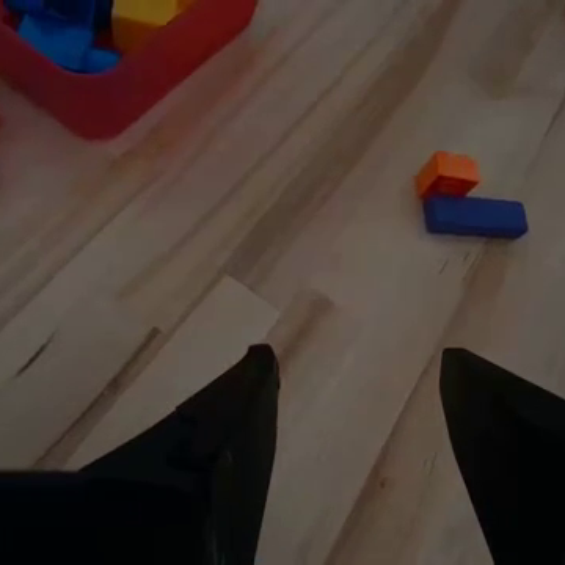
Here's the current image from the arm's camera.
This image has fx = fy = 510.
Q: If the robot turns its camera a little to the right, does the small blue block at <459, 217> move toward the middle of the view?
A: Yes
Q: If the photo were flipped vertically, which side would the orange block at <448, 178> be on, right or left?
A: Right
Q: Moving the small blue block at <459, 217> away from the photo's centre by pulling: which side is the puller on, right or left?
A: Right
